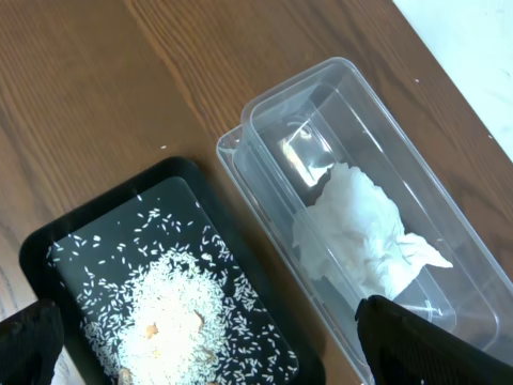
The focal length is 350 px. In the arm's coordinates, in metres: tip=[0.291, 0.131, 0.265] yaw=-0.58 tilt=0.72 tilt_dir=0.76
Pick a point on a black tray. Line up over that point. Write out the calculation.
Black tray: at (104, 218)
Where the gripper would land: (154, 287)
Error right in the image ≈ -0.056 m
Error up in the image ≈ 0.070 m
Image right, in the arm's axes = (cos(yaw), sin(yaw)) = (cos(-0.58), sin(-0.58)) = (0.836, -0.548)
Image up, in the arm's axes = (-sin(yaw), cos(yaw)) = (0.548, 0.836)
Move = error right × image right + error up × image up = -0.056 × (0.836, -0.548) + 0.070 × (0.548, 0.836) = (-0.008, 0.089) m
Goal = tip + move = (0.291, 0.131) + (-0.008, 0.089) = (0.283, 0.220) m
Distance to move = √((-0.008)² + 0.089²) = 0.089 m
Lined up already (within 0.02 m)? 0.089 ≥ 0.02, so no
